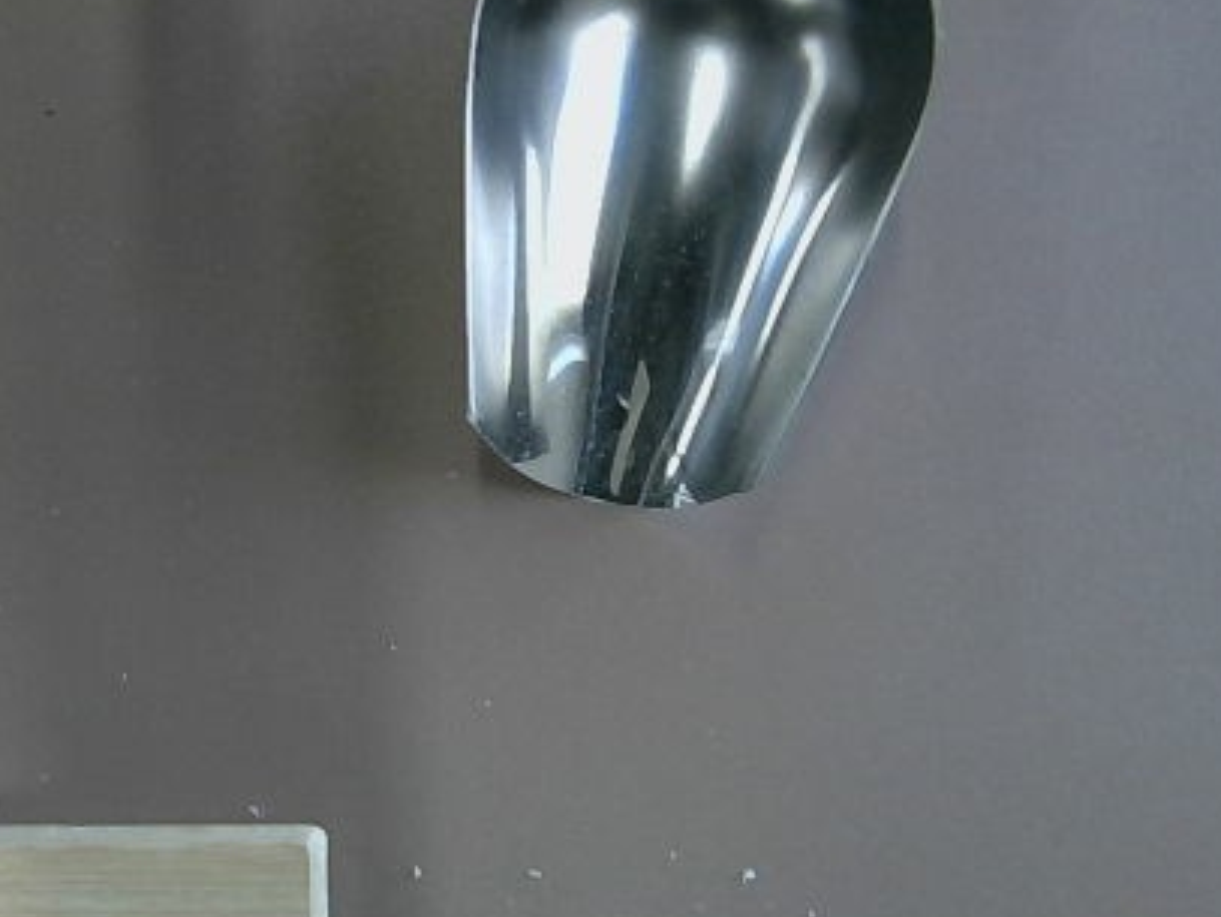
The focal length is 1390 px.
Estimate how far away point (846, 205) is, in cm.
30.4
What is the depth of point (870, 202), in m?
0.302
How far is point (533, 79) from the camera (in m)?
0.301
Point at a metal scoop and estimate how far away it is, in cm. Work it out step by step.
Position in the image: (705, 25)
Opposite edges: (466, 135), (897, 181)
Apparent size = sqrt((897 - 466)^2 + (181 - 135)^2) = 433 px
Physical size ≈ 9.3 cm
Depth = focal length * physical size / apparent size = 1390 * 9.3 / 433 = 29.9 cm
